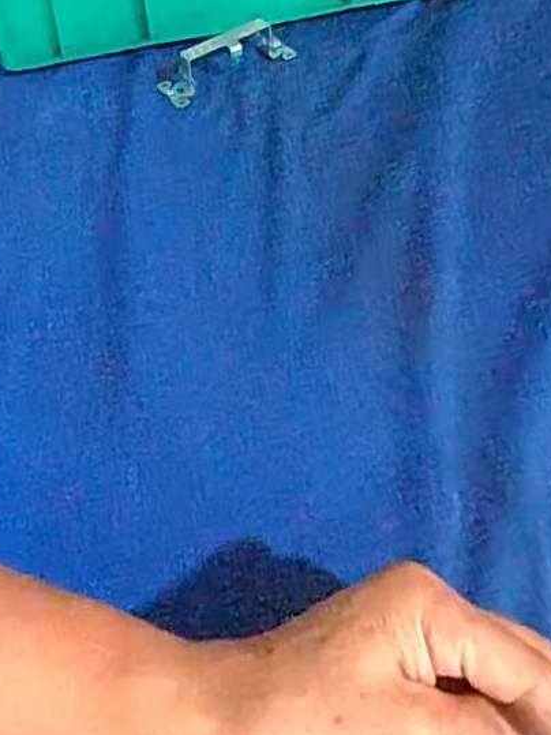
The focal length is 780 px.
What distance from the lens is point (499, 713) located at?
0.921 feet

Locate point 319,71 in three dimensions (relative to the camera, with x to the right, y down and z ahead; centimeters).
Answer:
(3.3, -22.1, 56.2)

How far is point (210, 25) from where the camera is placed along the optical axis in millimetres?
594

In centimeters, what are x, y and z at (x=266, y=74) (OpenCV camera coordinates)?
(-0.6, -21.6, 55.0)

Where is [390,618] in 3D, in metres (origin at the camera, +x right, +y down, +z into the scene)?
(0.036, 0.080, 0.275)

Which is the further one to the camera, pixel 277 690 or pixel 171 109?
pixel 171 109

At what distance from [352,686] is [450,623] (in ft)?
0.12

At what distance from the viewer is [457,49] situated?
0.56 metres

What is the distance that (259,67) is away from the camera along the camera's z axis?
1.809 ft

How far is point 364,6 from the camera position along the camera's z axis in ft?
1.93

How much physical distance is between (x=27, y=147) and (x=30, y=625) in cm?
35.1

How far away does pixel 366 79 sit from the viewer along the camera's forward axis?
555mm

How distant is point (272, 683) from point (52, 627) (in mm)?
83

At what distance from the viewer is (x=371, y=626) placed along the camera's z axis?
0.898 feet

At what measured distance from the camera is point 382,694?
10.36 inches

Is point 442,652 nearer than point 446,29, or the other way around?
point 442,652

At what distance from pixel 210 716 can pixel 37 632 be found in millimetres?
69

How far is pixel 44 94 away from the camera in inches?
21.13

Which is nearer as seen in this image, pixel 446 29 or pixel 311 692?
pixel 311 692

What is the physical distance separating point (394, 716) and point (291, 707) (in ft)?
0.10
